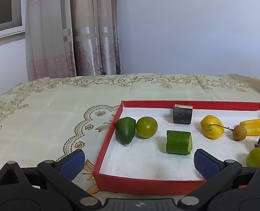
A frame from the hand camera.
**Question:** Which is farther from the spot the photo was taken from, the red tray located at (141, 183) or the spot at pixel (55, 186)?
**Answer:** The red tray located at (141, 183)

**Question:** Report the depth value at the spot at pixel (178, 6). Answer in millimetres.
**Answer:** 941 mm

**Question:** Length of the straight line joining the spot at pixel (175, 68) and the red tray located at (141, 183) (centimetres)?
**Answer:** 106.9 cm

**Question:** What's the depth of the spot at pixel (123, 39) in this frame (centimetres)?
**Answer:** 123.0 cm

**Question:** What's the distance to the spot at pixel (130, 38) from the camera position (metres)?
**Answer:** 1.207 m

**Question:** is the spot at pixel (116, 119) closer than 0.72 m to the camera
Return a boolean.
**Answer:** True

